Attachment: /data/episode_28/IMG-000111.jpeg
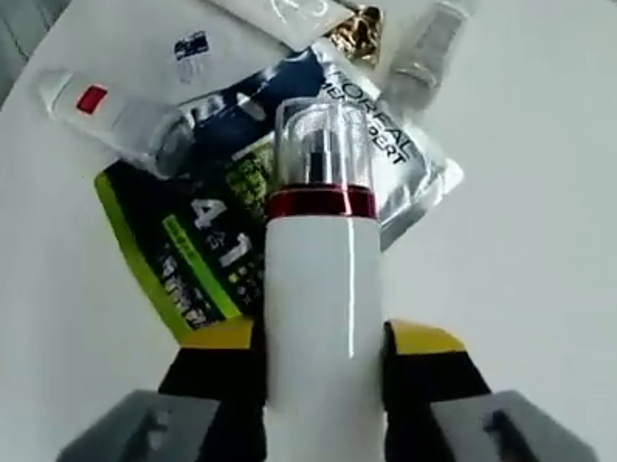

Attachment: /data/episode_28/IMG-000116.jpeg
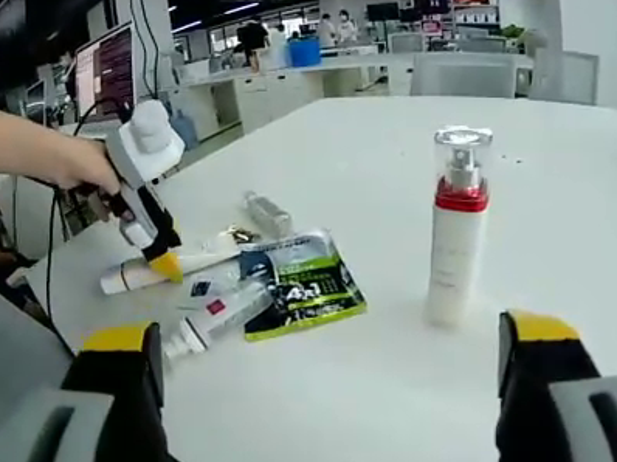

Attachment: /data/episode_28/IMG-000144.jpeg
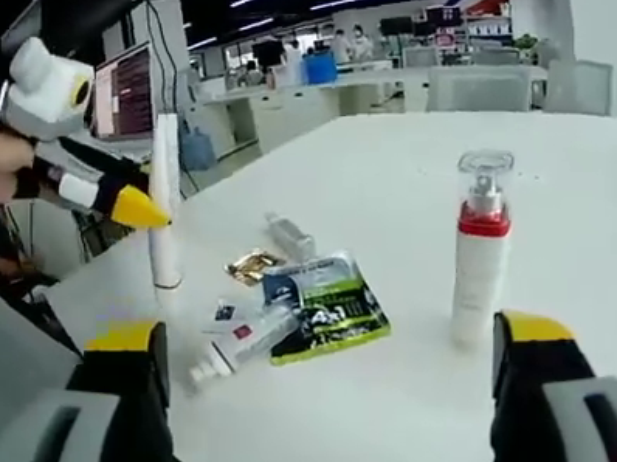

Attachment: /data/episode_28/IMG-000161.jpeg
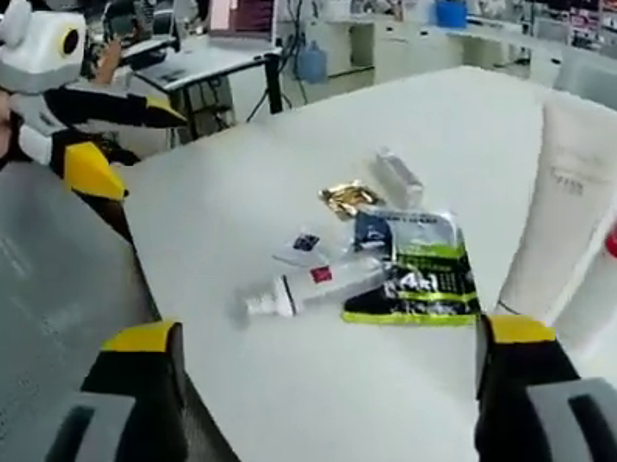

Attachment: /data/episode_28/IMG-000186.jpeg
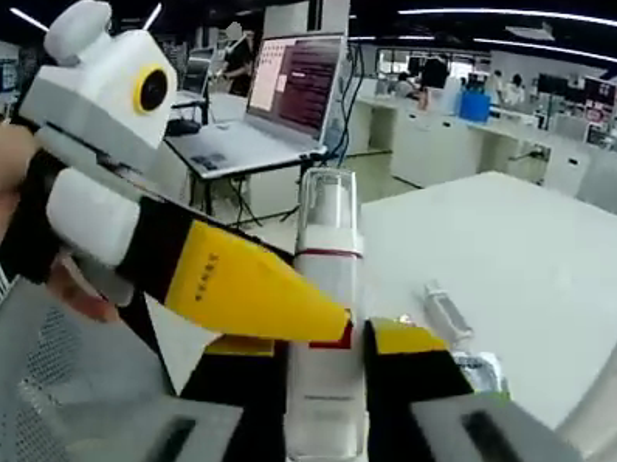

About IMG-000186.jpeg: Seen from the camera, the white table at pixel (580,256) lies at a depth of 50.8 cm.
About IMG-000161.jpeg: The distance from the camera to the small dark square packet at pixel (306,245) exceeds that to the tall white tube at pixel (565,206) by 19.1 cm.
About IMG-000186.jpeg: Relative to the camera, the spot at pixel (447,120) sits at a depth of 249.8 cm.
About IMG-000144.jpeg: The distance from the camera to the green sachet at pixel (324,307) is 34.1 cm.
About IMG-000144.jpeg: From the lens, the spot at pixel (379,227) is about 46.9 cm away.
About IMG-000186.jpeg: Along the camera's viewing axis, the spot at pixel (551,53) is 372.8 cm out.
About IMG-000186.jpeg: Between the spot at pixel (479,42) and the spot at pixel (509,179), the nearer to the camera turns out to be the spot at pixel (509,179).
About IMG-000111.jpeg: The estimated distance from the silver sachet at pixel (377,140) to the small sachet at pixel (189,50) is 12.9 cm.
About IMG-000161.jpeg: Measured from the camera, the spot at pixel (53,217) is 25.6 cm away.
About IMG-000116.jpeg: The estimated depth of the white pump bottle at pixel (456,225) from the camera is 20.4 cm.
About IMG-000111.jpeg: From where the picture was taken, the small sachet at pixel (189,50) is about 17.1 cm away.
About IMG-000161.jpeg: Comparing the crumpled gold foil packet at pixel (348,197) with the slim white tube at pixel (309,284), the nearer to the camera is the slim white tube.
